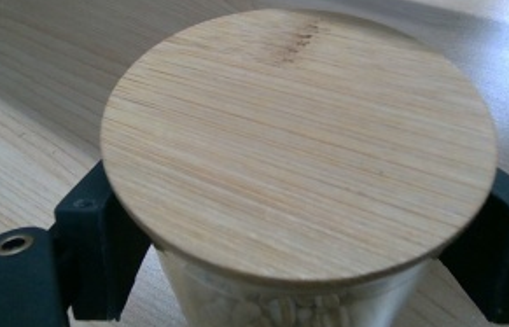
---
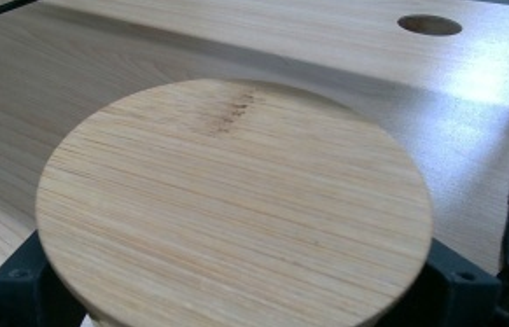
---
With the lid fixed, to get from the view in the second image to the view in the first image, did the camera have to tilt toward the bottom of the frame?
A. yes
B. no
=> A
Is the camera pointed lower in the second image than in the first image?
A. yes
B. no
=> B
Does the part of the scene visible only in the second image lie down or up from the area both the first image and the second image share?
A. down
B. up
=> B
